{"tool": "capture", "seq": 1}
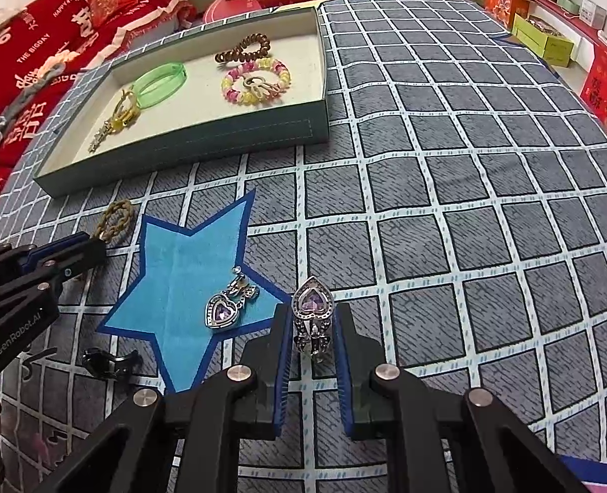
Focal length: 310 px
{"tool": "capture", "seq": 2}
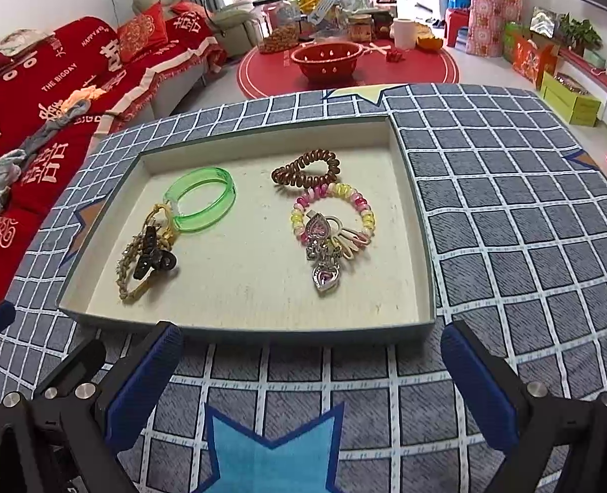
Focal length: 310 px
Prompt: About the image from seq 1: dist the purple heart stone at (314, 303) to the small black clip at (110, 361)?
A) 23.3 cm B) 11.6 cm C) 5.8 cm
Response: B) 11.6 cm

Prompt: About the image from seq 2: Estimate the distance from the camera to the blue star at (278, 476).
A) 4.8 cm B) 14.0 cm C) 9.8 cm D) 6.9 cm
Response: B) 14.0 cm

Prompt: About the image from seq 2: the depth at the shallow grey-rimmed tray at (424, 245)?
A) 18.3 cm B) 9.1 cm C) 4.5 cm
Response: A) 18.3 cm

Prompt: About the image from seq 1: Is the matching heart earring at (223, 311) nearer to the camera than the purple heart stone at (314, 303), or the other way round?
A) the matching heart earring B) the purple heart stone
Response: B) the purple heart stone

